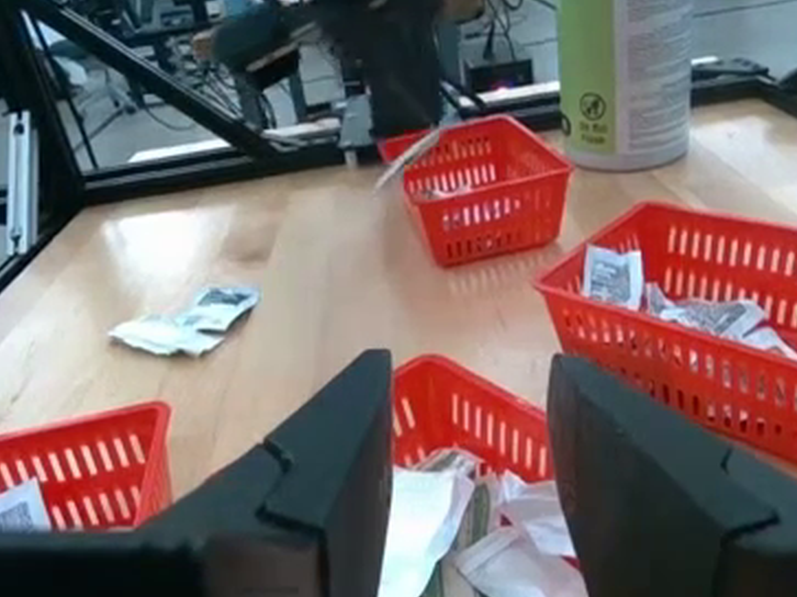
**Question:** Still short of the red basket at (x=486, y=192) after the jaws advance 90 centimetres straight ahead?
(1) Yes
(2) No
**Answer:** (2) No

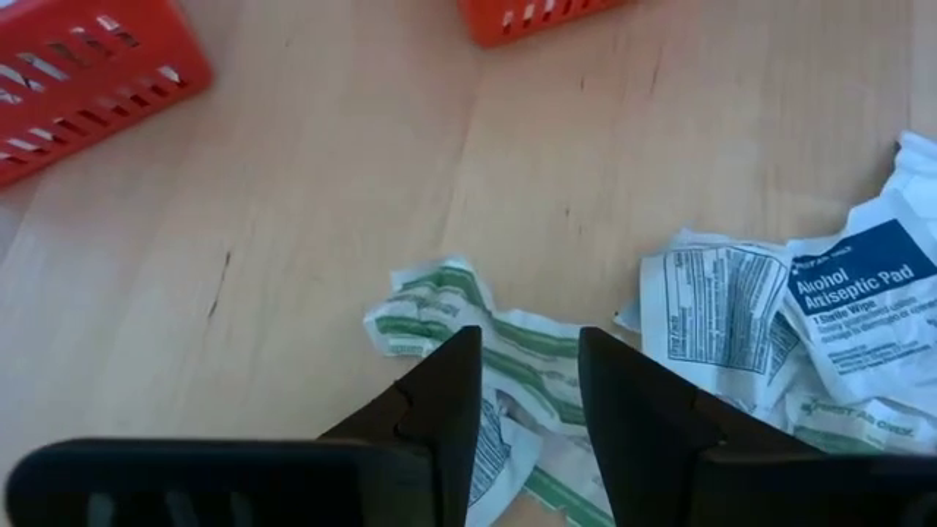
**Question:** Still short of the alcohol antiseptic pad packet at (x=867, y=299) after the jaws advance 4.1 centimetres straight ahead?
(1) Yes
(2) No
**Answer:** (2) No

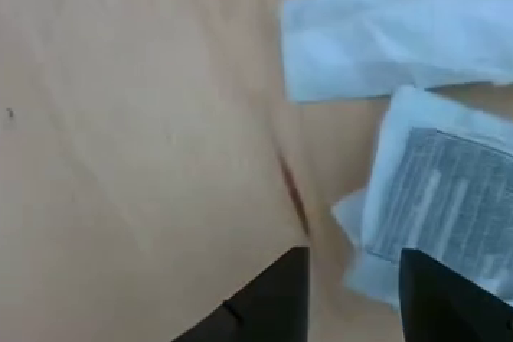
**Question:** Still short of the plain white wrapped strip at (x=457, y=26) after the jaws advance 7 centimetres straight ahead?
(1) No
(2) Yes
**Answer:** (1) No

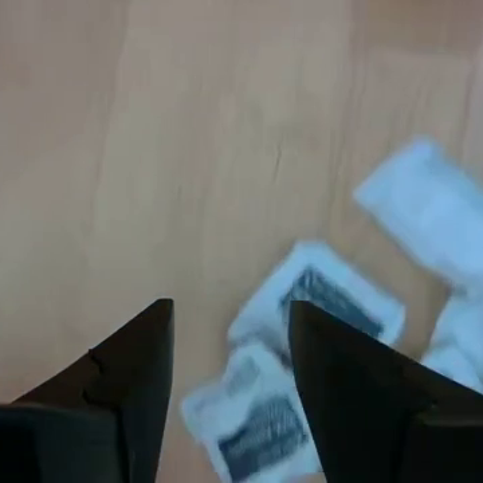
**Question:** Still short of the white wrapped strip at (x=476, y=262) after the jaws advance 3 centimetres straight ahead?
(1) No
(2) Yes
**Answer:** (2) Yes

